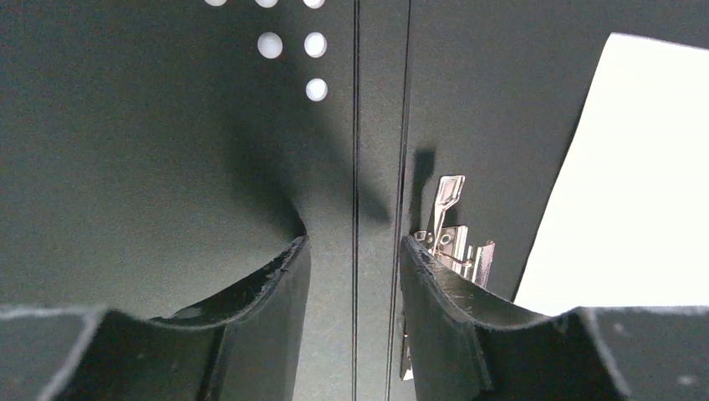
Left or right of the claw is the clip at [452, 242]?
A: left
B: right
B: right
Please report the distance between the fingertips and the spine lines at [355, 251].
1.5 centimetres
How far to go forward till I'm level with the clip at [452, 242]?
1.7 centimetres
